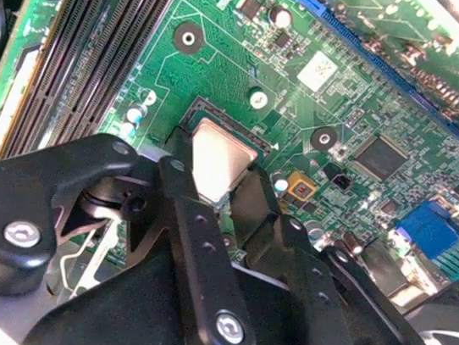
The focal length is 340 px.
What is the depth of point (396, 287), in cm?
15.9
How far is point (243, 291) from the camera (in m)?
0.083
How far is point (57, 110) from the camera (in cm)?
14.6
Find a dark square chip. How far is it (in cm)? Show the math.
Position in the image: (381, 159)
Endpoints: (369, 173), (391, 145)
Span in the image = sqrt((391 - 369)**2 + (173 - 145)**2) = 36 px
Real span ~ 1.6 cm
Depth = focal length * real span / span in the image = 340 * 1.6 / 36 = 15.1 cm
